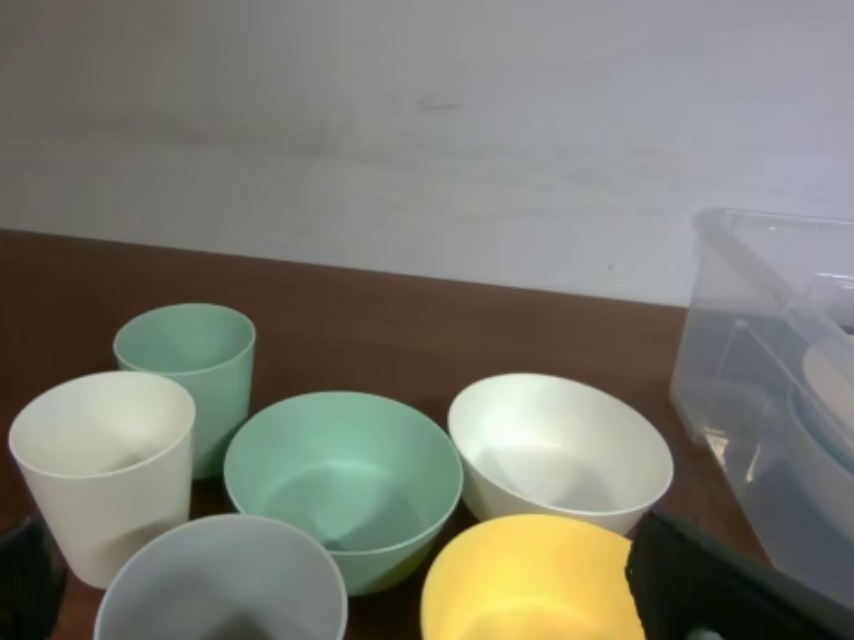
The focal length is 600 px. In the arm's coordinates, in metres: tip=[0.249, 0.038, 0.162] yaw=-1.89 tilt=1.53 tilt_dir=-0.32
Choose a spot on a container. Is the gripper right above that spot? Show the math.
Container: pixel (812, 415)
Spot straight below the gripper: below the picture
Gap right in the picture ≈ 0.221 m
Gap up in the picture ≈ 0.160 m
Picture right, in the arm's axes = (cos(yaw), sin(yaw)) = (cos(-1.89), sin(-1.89)) = (-0.314, -0.949)
Picture up, in the arm's axes = (-sin(yaw), cos(yaw)) = (0.949, -0.314)
Move = gap right · picture right + gap up · picture up = 0.221 · (-0.314, -0.949) + 0.160 · (0.949, -0.314) = (0.082, -0.260) m
New position = tip + move = (0.249, 0.038) + (0.082, -0.260) = (0.331, -0.222) m
Distance to move = √(0.082² + (-0.260)²) = 0.273 m
Lined up (within 0.02 m)? 0.273 ≥ 0.02, so no
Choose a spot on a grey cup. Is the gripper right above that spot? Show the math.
Grey cup: pixel (228, 592)
Spot straight below the gripper: below the picture
Gap right in the picture ≈ -0.040 m
Gap up in the picture ≈ 0.086 m
Picture right, in the arm's axes = (cos(yaw), sin(yaw)) = (cos(-1.89), sin(-1.89)) = (-0.314, -0.949)
Picture up, in the arm's axes = (-sin(yaw), cos(yaw)) = (0.949, -0.314)
Move = gap right · picture right + gap up · picture up = -0.040 · (-0.314, -0.949) + 0.086 · (0.949, -0.314) = (0.094, 0.011) m
New position = tip + move = (0.249, 0.038) + (0.094, 0.011) = (0.343, 0.049) m
Distance to move = √(0.094² + 0.011²) = 0.095 m
Lined up (within 0.02 m)? 0.095 ≥ 0.02, so no
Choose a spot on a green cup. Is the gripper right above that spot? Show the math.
Green cup: pixel (187, 343)
Spot straight below the gripper: below the picture
Gap right in the picture ≈ -0.096 m
Gap up in the picture ≈ 0.257 m
Picture right, in the arm's axes = (cos(yaw), sin(yaw)) = (cos(-1.89), sin(-1.89)) = (-0.314, -0.949)
Picture up, in the arm's axes = (-sin(yaw), cos(yaw)) = (0.949, -0.314)
Move = gap right · picture right + gap up · picture up = -0.096 · (-0.314, -0.949) + 0.257 · (0.949, -0.314) = (0.274, 0.010) m
New position = tip + move = (0.249, 0.038) + (0.274, 0.010) = (0.523, 0.048) m
Distance to move = √(0.274² + 0.010²) = 0.274 m
Lined up (within 0.02 m)? 0.274 ≥ 0.02, so no
